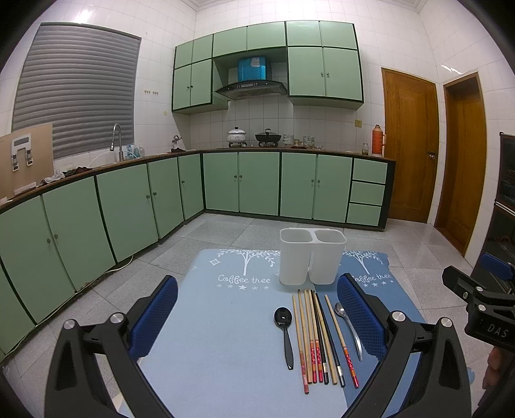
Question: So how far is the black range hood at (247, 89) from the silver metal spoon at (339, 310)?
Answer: Around 224.3 cm.

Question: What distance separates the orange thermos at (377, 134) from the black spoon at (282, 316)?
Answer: Around 206.0 cm.

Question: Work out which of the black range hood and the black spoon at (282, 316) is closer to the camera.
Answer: The black spoon.

